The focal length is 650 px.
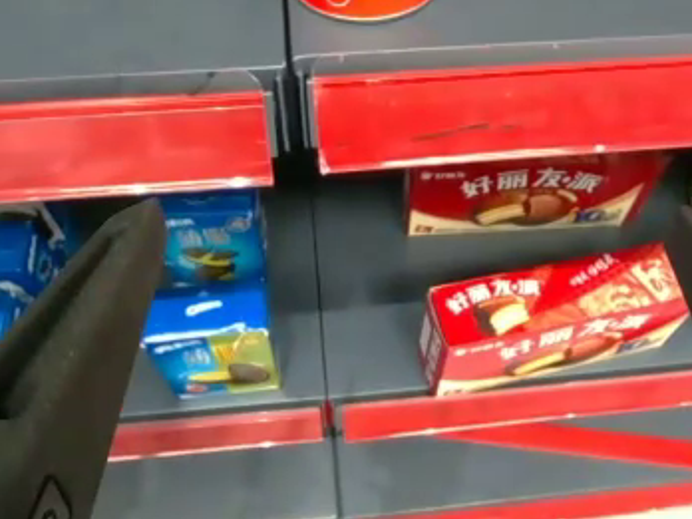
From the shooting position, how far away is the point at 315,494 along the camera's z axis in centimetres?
91.2

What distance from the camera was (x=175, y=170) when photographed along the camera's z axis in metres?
0.266

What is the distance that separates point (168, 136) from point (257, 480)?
0.755 m

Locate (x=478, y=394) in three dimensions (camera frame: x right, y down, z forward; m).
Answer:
(0.130, 0.132, 0.632)

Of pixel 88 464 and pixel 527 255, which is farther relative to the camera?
pixel 527 255

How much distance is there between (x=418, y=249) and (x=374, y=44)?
462 mm

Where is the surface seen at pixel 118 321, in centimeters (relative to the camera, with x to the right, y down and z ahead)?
(-3.5, 1.0, 10.3)

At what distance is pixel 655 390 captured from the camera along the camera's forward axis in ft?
2.109

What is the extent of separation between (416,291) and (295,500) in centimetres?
40.2

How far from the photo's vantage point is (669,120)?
0.901 ft

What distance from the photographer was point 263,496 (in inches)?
35.99

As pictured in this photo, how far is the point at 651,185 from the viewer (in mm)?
665

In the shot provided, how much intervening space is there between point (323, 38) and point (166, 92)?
0.066 m

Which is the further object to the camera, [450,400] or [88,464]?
[450,400]

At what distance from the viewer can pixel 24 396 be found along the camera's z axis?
0.275ft

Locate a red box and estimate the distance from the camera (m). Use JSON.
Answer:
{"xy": [557, 317], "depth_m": 0.540}

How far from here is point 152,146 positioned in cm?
26.2

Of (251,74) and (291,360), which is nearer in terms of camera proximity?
(251,74)
